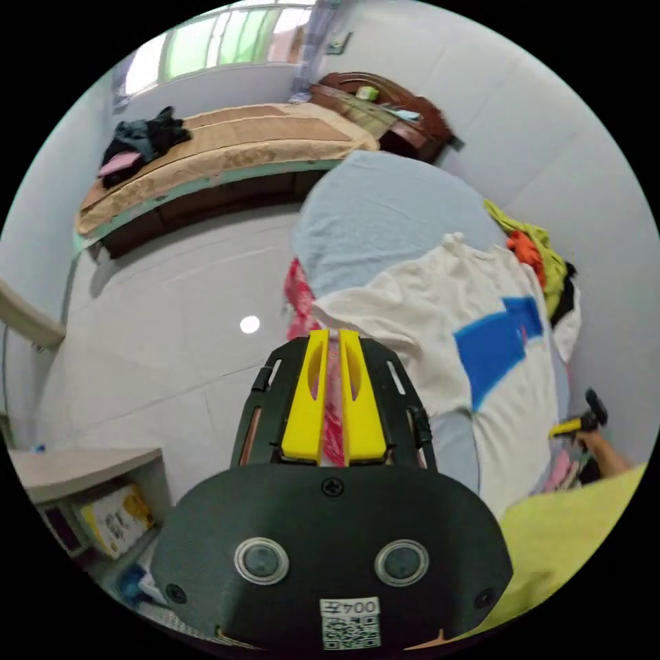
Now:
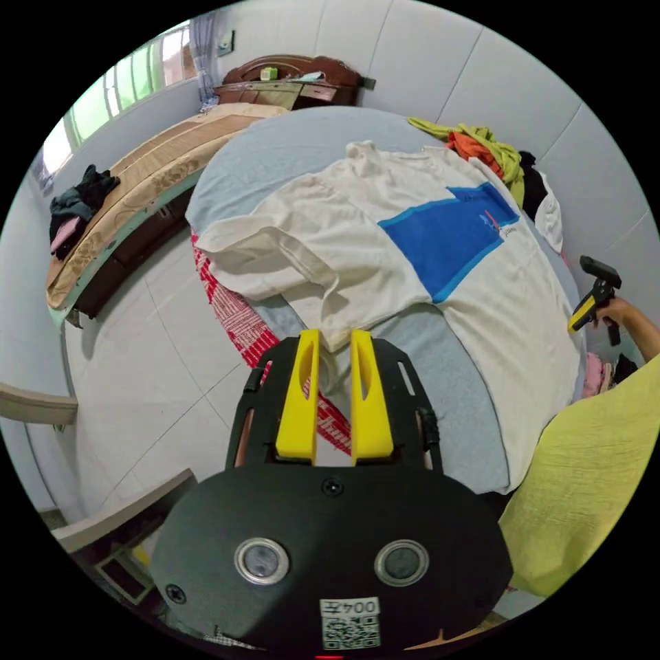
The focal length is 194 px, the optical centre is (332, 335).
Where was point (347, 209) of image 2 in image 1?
[437, 311]
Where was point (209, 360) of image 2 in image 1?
[217, 353]
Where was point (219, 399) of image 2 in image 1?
[215, 394]
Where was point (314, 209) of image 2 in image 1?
[414, 304]
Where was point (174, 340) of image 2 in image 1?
[188, 319]
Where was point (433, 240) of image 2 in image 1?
[482, 355]
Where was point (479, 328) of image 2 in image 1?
[489, 432]
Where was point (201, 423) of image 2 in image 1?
[189, 409]
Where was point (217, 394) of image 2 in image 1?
[214, 388]
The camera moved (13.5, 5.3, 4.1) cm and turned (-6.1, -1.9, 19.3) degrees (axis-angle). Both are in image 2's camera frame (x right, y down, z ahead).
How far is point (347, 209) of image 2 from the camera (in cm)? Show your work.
In image 1: (437, 311)
Lens distortion: too large to triangulate
Estimated depth ≈ 24.2 cm
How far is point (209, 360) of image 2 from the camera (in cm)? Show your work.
In image 1: (217, 353)
Lens distortion: too large to triangulate
Estimated depth ≈ 94.5 cm
